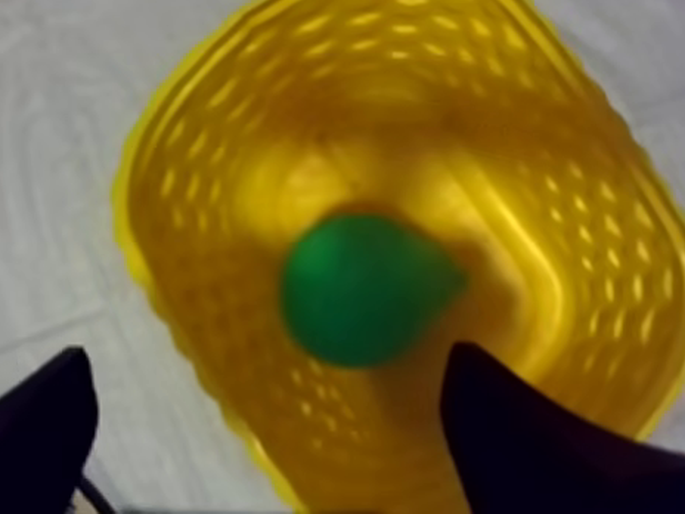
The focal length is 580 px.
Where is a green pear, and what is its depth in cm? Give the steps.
Pixel: (360, 287)
Edge pixels: (301, 347), (418, 230)
Span in the image = √((418 - 301)² + (347 - 230)²) = 165 px
True span ≈ 8.4 cm
Depth = focal length × true span / span in the image = 580 × 8.4 / 165 = 29.5 cm
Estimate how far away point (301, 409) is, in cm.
24.1
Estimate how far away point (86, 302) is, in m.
0.330
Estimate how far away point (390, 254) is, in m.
0.286
